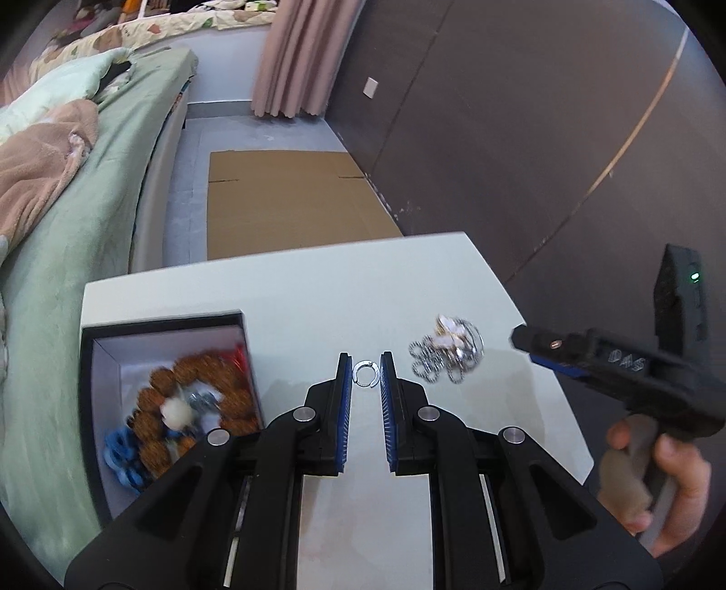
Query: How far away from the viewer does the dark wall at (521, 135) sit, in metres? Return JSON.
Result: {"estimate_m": 0.550}
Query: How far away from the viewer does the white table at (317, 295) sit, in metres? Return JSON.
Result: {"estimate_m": 0.237}
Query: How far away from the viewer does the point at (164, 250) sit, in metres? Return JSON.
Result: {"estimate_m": 0.681}
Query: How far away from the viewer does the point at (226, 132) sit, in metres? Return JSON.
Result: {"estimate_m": 1.136}
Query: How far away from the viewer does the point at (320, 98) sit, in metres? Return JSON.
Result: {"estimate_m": 1.300}
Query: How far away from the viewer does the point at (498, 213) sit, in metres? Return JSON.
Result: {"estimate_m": 0.672}
